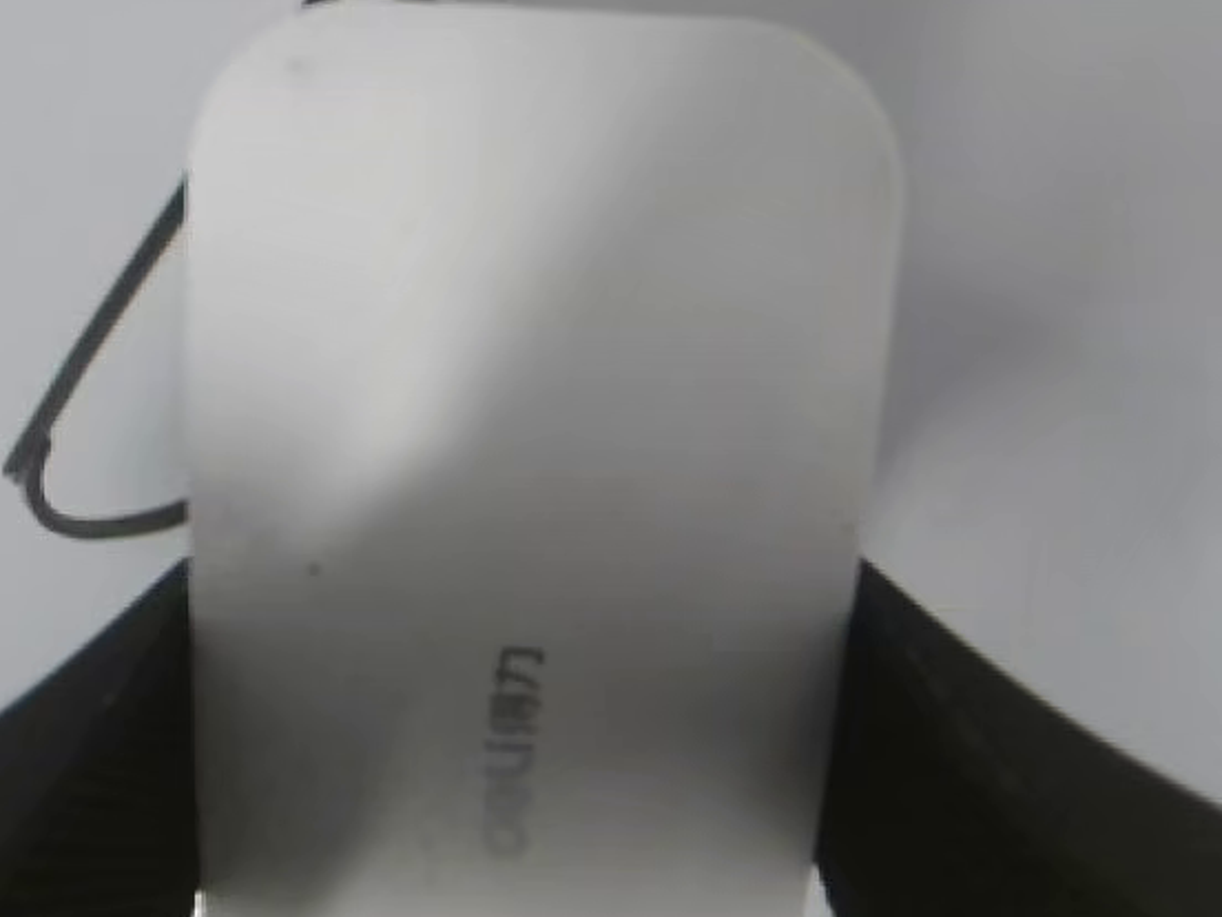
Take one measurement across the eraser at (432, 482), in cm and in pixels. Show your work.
True size: about 5.9 cm
Edges: (191, 479), (866, 490)
Apparent size = sqrt((866 - 191)^2 + (490 - 479)^2) = 675 px
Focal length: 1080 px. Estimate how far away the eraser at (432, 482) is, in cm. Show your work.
Depth = focal length * true size / apparent size = 1080 * 5.9 / 675 = 9.4 cm
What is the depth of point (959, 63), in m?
0.156
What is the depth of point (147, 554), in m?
0.170
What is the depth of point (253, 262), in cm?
9.2
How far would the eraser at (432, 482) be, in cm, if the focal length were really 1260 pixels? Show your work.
Depth = focal length * true size / apparent size = 1260 * 5.9 / 675 = 11.0 cm
